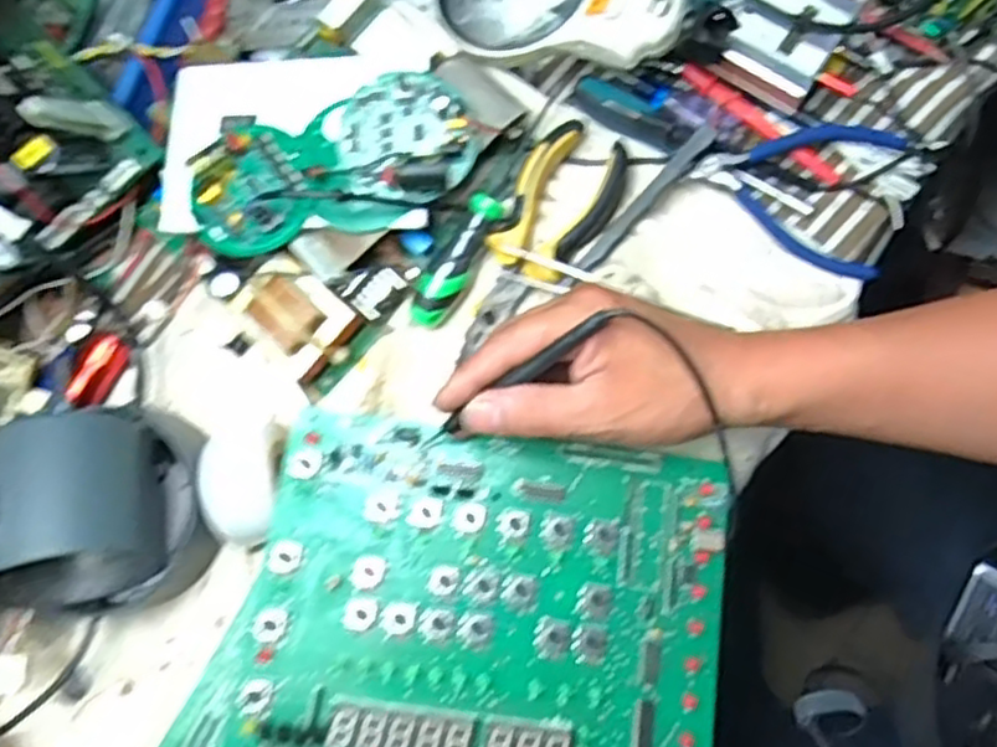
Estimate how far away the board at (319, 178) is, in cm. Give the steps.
Edge pixels: (189, 210), (476, 128)
True size across the view ~ 15.9 cm
Size in the image = sqrt((476 - 189)**2 + (210 - 128)**2) = 298 px
Focal length ~ 820 px
Distance = focal length * true size / size in the image = 820 * 15.9 / 298 = 43.8 cm
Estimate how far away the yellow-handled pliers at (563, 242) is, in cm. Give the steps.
Edge pixels: (585, 125), (459, 362)
True size across the view ~ 14.6 cm
Size in the image = sqrt((585 - 459)**2 + (362 - 125)**2) = 268 px
Distance = focal length * true size / size in the image = 820 * 14.6 / 268 = 44.7 cm
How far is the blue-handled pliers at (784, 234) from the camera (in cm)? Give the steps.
Edge pixels: (704, 170), (909, 150)
True size across the view ~ 11.1 cm
Size in the image = sqrt((909 - 704)**2 + (170 - 150)**2) = 206 px
Distance = focal length * true size / size in the image = 820 * 11.1 / 206 = 44.2 cm
